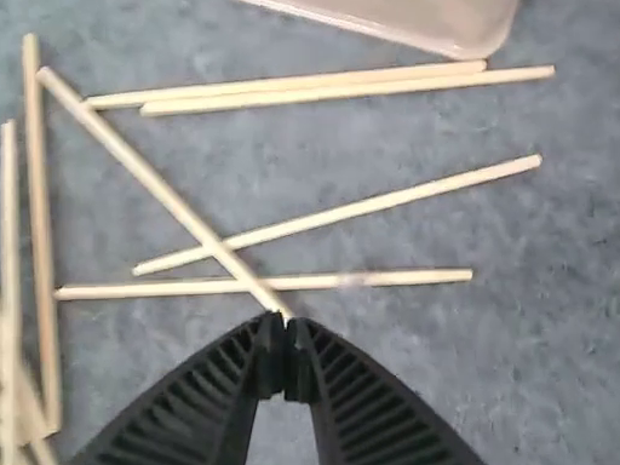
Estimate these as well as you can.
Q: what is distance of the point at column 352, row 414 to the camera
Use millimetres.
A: 97 millimeters
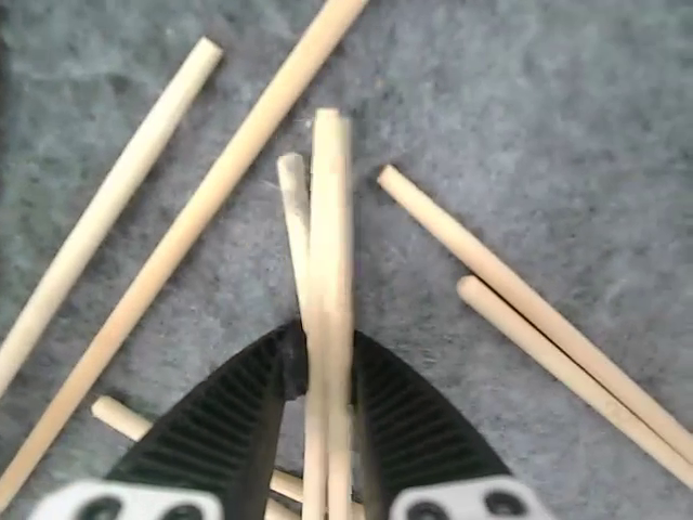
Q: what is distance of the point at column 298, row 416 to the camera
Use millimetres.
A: 126 millimeters
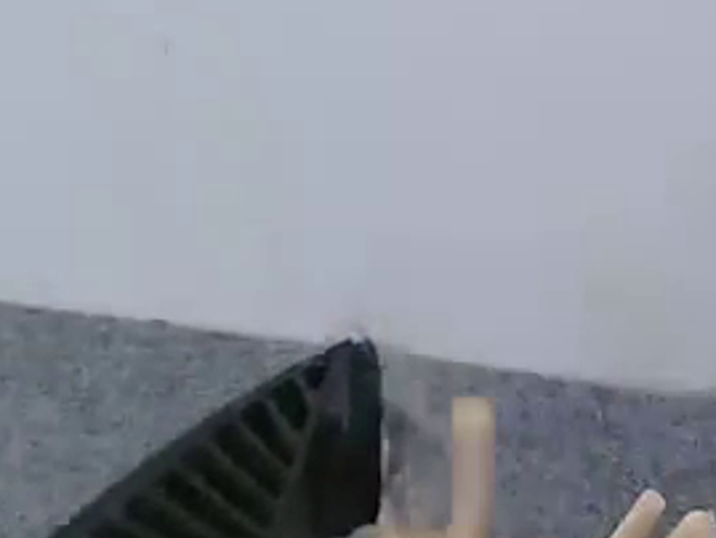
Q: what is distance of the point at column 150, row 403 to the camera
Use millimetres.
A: 453 millimeters
